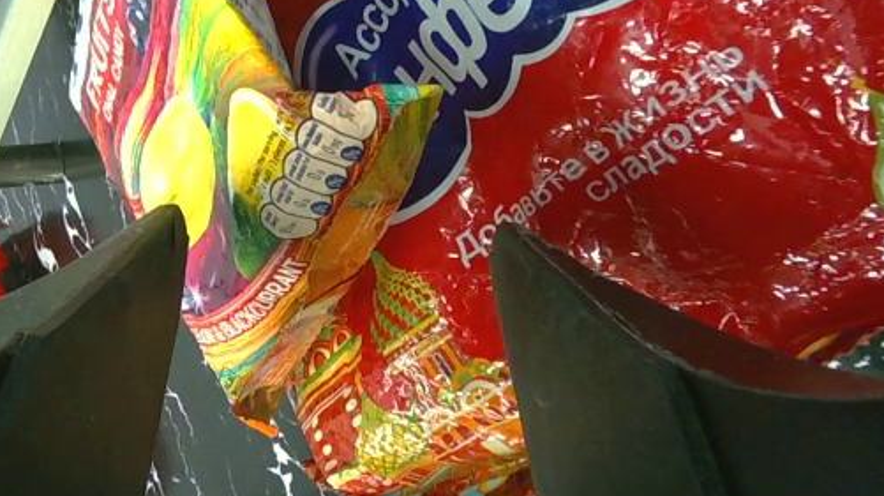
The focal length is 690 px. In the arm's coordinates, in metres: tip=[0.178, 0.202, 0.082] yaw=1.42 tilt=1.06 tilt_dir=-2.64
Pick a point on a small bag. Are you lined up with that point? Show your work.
Small bag: at (203, 108)
Going straight down, the gripper lands at: (332, 242)
Offset right in the picture: about -0.018 m
Offset up in the picture: about 0.030 m
Picture right, in the arm's axes = (cos(yaw), sin(yaw)) = (cos(1.42), sin(1.42)) = (0.150, 0.989)
Picture up, in the arm's axes = (-sin(yaw), cos(yaw)) = (-0.989, 0.150)
Move = offset right * picture right + offset up * picture up = -0.018 * (0.150, 0.989) + 0.030 * (-0.989, 0.150) = (-0.032, -0.013) m
New position = tip + move = (0.178, 0.202) + (-0.032, -0.013) = (0.146, 0.189) m
Length of the move = sqrt((-0.032)^2 + (-0.013)^2) = 0.035 m
Lined up (within 0.02 m)? 0.035 >= 0.02, so no
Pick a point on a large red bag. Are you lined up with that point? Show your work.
Large red bag: at (565, 22)
Going straight down, the gripper lands at: (332, 242)
Offset right in the picture: about 0.038 m
Offset up in the picture: about 0.046 m
Picture right, in the arm's axes = (cos(yaw), sin(yaw)) = (cos(1.42), sin(1.42)) = (0.150, 0.989)
Picture up, in the arm's axes = (-sin(yaw), cos(yaw)) = (-0.989, 0.150)
Move = offset right * picture right + offset up * picture up = 0.038 * (0.150, 0.989) + 0.046 * (-0.989, 0.150) = (-0.040, 0.044) m
New position = tip + move = (0.178, 0.202) + (-0.040, 0.044) = (0.138, 0.246) m
Length of the move = sqrt((-0.040)^2 + 0.044^2) = 0.059 m
Lined up (within 0.02 m)? 0.059 >= 0.02, so no
